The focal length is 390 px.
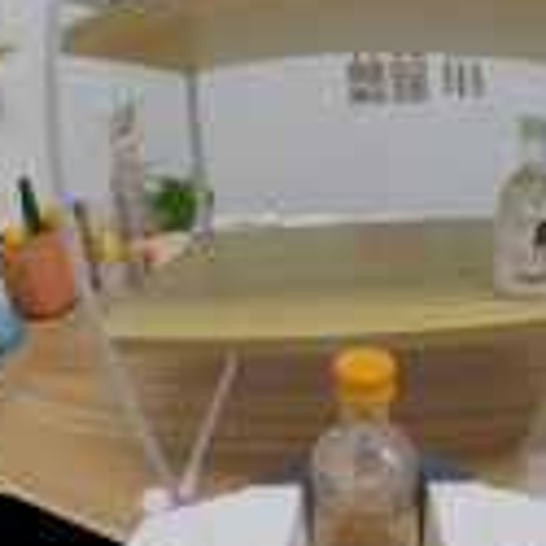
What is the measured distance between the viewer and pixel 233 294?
0.232 metres

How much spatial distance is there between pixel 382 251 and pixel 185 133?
1.958 metres

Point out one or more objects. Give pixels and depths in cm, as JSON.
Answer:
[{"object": "bottle", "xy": [364, 478], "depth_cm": 9.7}, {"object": "worktop", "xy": [50, 430], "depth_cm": 34.5}]

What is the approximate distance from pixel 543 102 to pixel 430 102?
0.669 meters

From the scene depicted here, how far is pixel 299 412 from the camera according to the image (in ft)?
1.141

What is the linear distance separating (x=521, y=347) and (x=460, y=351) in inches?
3.00

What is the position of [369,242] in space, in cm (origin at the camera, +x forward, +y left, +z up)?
(29.1, -7.4, 2.4)

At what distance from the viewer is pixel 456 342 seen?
166 mm

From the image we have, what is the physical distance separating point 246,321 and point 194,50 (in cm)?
18.4

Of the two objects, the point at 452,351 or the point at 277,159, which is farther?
the point at 277,159

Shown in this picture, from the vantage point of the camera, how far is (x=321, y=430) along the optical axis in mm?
320

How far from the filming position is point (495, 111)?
5.274ft

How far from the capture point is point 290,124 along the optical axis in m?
1.847

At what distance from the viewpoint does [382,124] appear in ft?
5.783

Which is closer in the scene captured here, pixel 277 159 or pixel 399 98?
pixel 399 98

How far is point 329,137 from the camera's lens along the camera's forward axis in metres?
1.836

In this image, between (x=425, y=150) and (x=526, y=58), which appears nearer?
(x=526, y=58)

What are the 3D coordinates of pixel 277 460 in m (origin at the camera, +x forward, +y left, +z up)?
(0.294, 0.003, -0.157)
